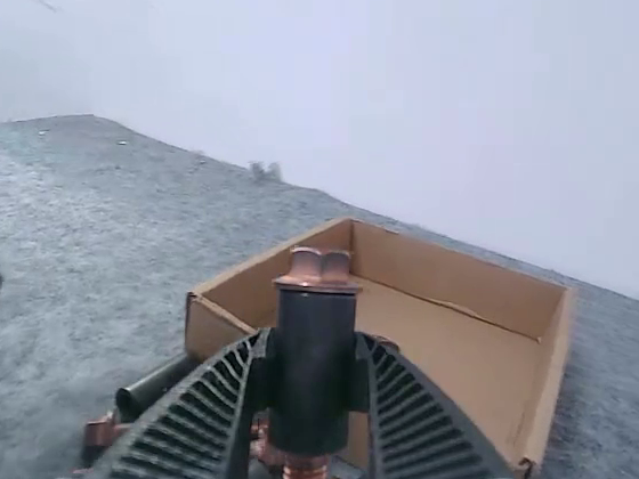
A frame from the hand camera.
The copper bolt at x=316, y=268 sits 11.7 centimeters from the camera.
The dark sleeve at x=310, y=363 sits 11.3 centimeters from the camera.
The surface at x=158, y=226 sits 38.9 centimeters from the camera.
